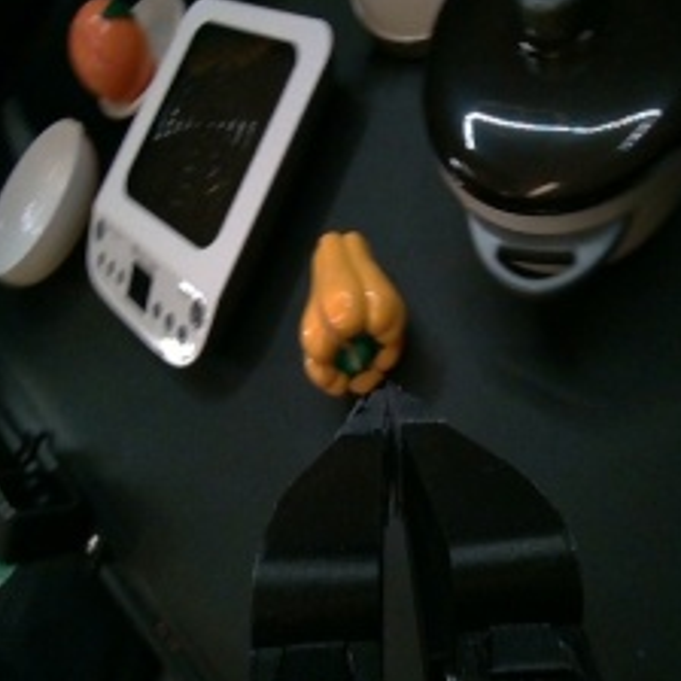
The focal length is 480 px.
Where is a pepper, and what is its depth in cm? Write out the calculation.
Position in the image: (348, 308)
Edges: (302, 314), (405, 314)
Apparent size = 405 - 302 = 103 px
Physical size ~ 4.9 cm
Depth = focal length * physical size / apparent size = 480 * 4.9 / 103 = 22.8 cm
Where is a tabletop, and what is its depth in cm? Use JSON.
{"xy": [661, 454], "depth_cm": 18.9}
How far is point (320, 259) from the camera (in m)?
0.243
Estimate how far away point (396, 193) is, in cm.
27.7
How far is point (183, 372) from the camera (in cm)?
32.0
